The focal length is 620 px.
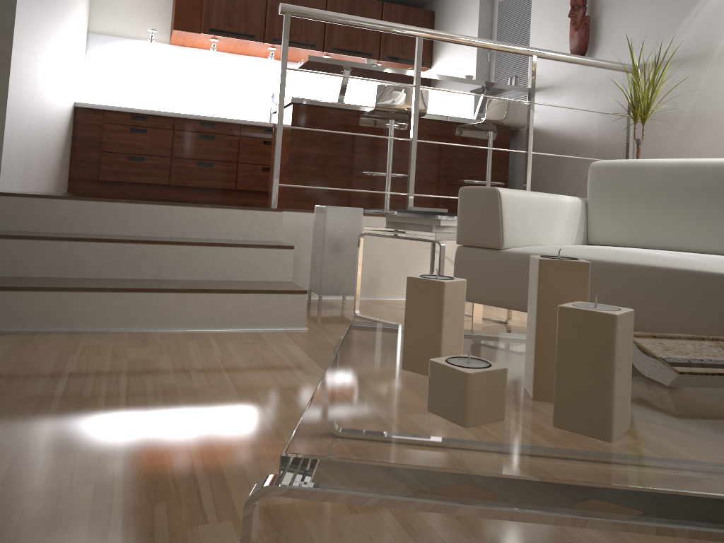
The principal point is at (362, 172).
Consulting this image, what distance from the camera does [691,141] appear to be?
3.53 m

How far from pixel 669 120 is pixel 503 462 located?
141 inches

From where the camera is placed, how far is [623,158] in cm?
401

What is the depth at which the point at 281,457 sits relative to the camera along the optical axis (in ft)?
1.90

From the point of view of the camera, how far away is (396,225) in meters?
2.70

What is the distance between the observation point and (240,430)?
1299mm

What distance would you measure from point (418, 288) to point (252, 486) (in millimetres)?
478

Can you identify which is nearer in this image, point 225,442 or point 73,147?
point 225,442

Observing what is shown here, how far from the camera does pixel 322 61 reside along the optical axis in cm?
438

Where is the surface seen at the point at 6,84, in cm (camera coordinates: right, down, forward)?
(-156, -38, 271)

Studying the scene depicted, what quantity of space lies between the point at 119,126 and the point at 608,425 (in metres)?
5.60

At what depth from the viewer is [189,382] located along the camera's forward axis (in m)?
1.62

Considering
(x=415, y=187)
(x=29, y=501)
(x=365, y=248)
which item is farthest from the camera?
(x=415, y=187)

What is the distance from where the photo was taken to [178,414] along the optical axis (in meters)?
1.37

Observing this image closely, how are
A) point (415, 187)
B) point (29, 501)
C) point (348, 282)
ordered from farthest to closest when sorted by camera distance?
point (415, 187) > point (348, 282) > point (29, 501)

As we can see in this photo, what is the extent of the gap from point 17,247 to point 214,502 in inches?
65.2

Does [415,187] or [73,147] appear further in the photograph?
[73,147]

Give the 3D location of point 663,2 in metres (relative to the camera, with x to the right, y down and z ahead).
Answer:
(1.85, -1.04, 3.80)

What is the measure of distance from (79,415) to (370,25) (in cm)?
247

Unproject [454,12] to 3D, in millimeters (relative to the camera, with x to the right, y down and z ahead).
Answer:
(951, -1649, 6378)

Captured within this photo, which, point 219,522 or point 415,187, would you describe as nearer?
point 219,522

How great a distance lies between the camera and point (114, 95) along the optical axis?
6.22 metres

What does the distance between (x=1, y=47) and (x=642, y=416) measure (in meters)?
2.86
